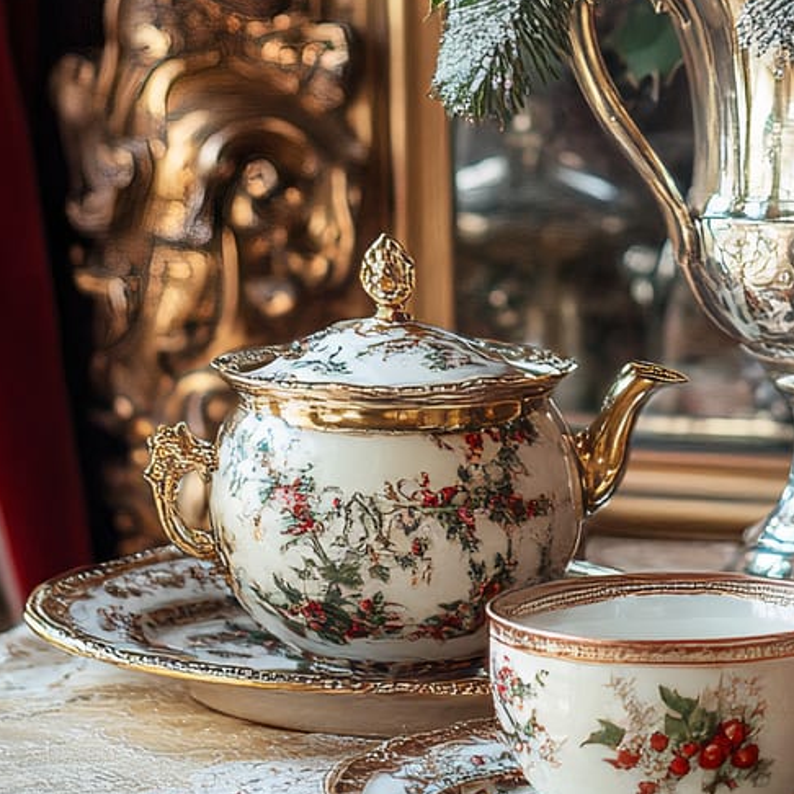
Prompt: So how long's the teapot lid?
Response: 9.7 cm.

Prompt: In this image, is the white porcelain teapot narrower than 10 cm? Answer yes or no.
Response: No.

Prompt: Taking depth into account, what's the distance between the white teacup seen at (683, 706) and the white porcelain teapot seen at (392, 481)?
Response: 15.3 cm.

